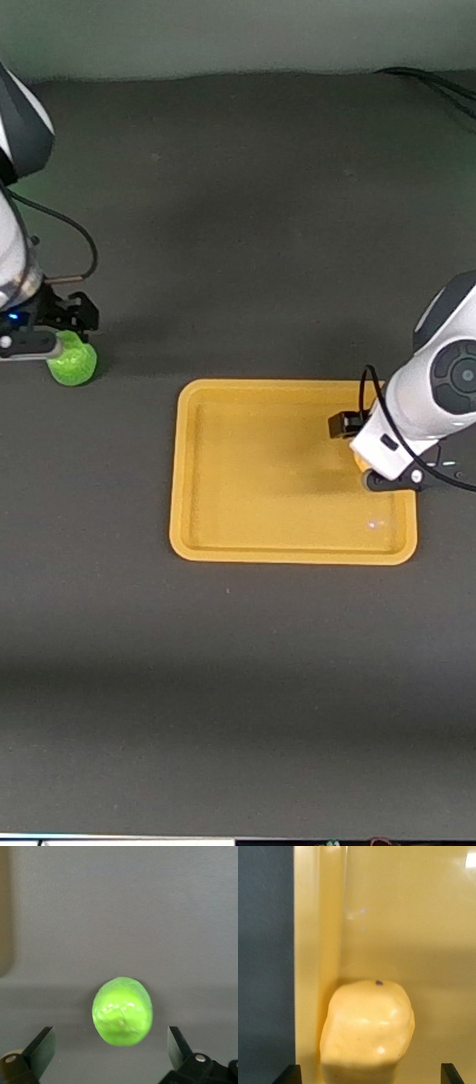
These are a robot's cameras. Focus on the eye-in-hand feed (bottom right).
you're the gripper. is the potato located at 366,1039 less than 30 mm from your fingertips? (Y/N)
N
